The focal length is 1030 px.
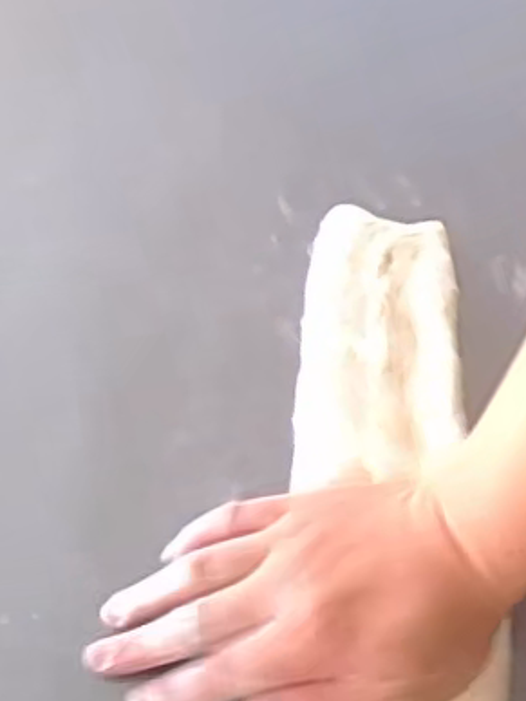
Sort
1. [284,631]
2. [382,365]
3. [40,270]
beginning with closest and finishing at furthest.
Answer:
[284,631] → [382,365] → [40,270]

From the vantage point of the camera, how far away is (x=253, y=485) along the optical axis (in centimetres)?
53.1

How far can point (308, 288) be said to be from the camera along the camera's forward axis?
1.942 ft

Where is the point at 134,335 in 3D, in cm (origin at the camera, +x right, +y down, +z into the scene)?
(-7.4, -0.9, 59.4)

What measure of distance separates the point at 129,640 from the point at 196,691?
41 millimetres

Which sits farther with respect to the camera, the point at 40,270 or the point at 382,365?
the point at 40,270

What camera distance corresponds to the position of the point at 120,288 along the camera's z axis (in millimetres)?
610

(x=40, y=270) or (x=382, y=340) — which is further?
(x=40, y=270)

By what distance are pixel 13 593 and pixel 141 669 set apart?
80mm

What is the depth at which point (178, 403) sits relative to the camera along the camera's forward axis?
0.567 meters

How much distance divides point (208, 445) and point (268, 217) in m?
0.159

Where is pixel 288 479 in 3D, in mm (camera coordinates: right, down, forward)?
(13, 67, 533)

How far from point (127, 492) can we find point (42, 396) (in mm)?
79

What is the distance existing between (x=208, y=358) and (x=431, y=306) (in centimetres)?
12.8

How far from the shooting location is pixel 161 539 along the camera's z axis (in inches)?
20.39

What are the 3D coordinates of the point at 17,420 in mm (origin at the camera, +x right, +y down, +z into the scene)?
(-134, 38, 563)

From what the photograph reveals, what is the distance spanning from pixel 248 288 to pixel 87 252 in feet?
0.333

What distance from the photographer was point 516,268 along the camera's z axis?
0.603m

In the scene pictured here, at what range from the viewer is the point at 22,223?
635 mm

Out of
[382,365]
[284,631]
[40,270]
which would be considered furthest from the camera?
[40,270]

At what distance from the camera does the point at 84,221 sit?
64.0cm

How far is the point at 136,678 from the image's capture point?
0.480 meters

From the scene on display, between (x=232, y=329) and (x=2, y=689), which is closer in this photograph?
(x=2, y=689)
